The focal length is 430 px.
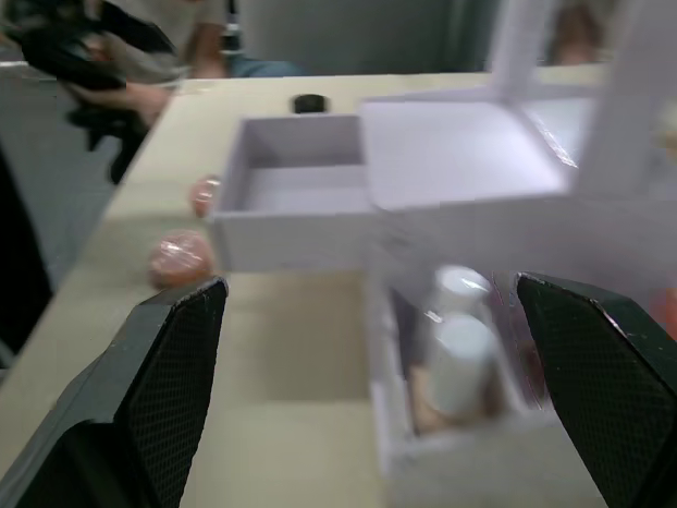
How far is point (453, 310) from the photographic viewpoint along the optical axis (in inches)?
8.10

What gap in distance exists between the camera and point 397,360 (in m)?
0.239

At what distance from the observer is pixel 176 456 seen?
7.0 centimetres

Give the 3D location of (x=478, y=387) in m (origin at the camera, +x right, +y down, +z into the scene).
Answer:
(0.060, 0.057, 0.181)

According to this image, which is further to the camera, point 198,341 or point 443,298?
point 443,298

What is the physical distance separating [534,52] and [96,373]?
37.4cm

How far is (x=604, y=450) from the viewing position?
0.072m

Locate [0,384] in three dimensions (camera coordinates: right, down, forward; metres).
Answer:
(-0.241, 0.093, 0.300)

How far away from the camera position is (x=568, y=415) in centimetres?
8.3

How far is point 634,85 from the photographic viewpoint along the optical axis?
0.195m

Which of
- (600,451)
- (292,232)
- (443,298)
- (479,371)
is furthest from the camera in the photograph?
(292,232)

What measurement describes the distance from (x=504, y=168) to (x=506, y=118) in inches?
3.26

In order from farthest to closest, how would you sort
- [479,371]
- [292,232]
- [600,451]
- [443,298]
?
[292,232] → [443,298] → [479,371] → [600,451]

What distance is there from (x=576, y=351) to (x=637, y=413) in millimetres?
17

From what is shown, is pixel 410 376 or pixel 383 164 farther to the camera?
pixel 383 164

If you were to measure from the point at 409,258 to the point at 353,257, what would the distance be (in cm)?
3.6

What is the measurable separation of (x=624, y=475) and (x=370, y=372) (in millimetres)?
233

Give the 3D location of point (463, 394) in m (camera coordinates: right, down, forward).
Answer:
(0.053, 0.060, 0.182)

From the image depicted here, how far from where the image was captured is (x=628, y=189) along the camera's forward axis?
23.3cm

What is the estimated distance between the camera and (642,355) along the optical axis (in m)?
0.064

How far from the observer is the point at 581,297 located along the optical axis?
0.257ft

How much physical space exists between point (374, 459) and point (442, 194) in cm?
16.3

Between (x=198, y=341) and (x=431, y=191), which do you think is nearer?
(x=198, y=341)
